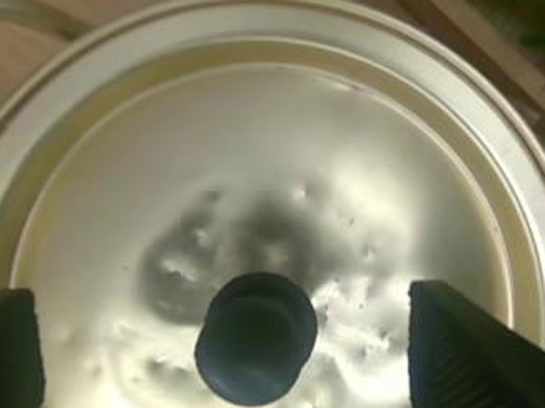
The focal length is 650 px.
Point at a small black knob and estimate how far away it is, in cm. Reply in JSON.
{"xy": [254, 336], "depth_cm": 13.8}
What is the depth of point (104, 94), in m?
0.17
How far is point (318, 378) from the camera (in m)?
0.17
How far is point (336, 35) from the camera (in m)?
0.17
